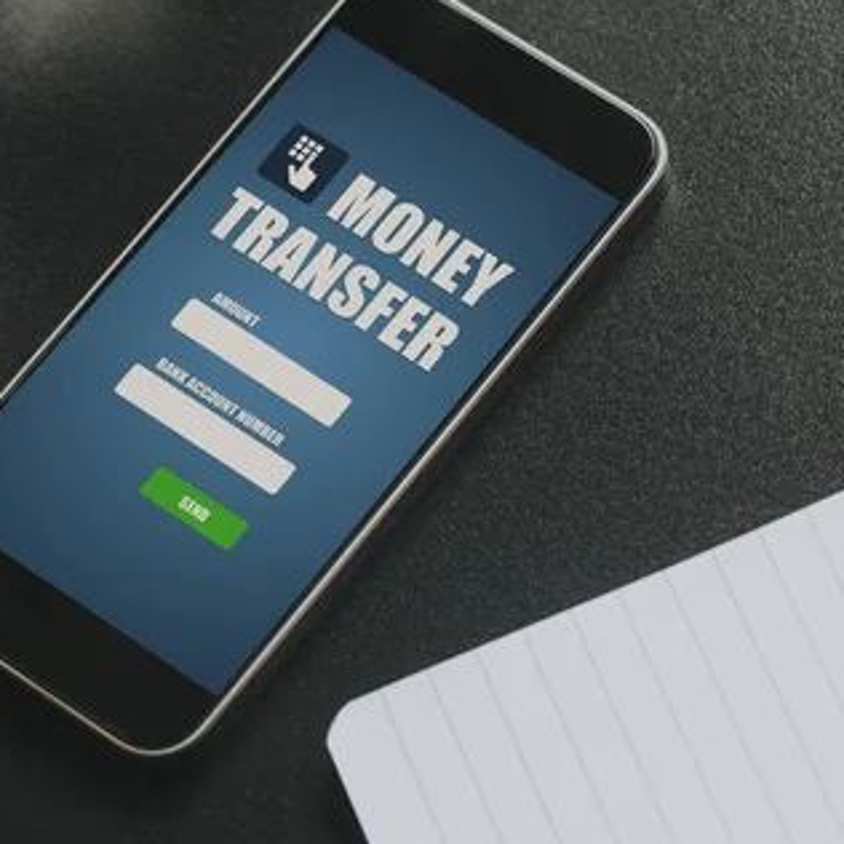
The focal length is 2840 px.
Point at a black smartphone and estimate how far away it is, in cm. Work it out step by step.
Position in the image: (273, 361)
Edges: (1, 661), (546, 57)
Apparent size = √((546 − 1)² + (661 − 57)²) = 814 px
Actual size ≈ 11.9 cm
Depth = focal length × actual size / apparent size = 2840 × 11.9 / 814 = 41.5 cm
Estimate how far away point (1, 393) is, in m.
0.421
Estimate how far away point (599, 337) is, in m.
0.423
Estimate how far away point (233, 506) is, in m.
0.409
